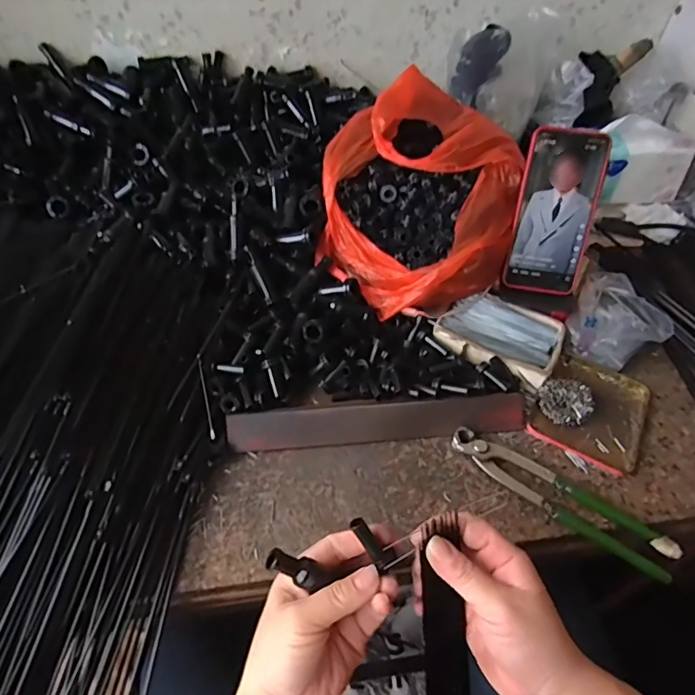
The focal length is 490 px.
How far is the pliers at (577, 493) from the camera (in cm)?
43.0
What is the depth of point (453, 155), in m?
0.470
